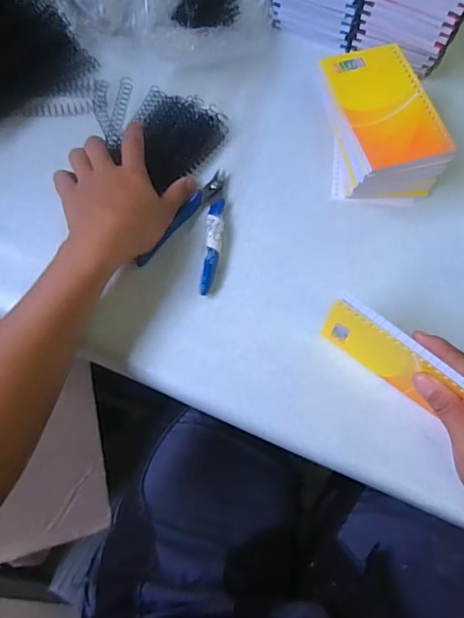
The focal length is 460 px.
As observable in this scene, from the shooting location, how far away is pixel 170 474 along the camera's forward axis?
50.3 cm

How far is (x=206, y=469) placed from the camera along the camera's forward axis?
0.508 metres

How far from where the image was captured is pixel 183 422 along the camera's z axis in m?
0.546

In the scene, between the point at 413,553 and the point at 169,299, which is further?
the point at 413,553

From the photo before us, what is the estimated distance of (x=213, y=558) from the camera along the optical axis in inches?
17.99

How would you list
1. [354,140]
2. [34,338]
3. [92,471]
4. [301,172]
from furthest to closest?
[92,471] → [301,172] → [354,140] → [34,338]

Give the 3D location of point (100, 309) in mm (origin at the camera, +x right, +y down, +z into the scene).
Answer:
(-113, -2, 415)

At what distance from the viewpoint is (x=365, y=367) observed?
0.381 m

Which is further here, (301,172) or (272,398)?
(301,172)

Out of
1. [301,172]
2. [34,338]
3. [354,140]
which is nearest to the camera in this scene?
[34,338]

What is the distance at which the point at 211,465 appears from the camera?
0.510 metres

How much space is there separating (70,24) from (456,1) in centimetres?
40.1

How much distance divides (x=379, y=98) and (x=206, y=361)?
27.6 centimetres

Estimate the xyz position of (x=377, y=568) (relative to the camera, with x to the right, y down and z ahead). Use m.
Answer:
(0.137, 0.240, 0.454)

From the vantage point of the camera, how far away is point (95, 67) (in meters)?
0.492

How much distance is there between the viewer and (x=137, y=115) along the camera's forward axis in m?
0.460

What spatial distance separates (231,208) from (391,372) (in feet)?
0.677

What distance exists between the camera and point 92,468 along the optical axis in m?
0.556

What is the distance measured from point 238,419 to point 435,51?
40.9 cm

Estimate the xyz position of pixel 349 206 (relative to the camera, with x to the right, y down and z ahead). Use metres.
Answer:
(0.114, -0.100, 0.435)

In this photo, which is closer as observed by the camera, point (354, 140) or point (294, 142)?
point (354, 140)

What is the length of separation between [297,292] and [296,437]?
4.72 inches

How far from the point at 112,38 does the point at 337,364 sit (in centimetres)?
43.7
